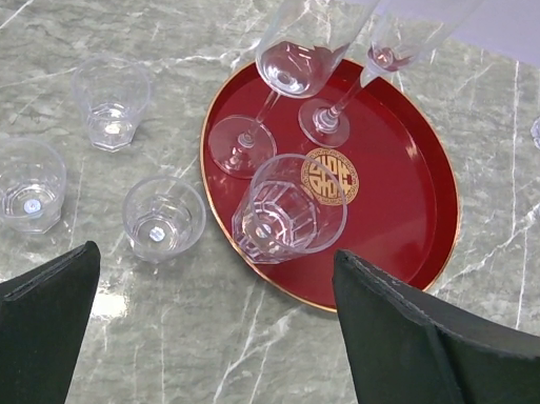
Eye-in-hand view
From the tips of the fingers, how far forward along the approach axis is the short tumbler at pixel 113,103? Use a full sentence.
For the fingertips to be even with the short tumbler at pixel 113,103, the arm must advance 10.2 in.
Does the dark-red tray at pixel 399,217 lie closer than 22 in to the tips of the claw?
yes
Should the hand be moved left or right to match up with the short tumbler at pixel 113,103? Use a full sentence.
Aligning the TCP with the short tumbler at pixel 113,103 requires a shift to the left.
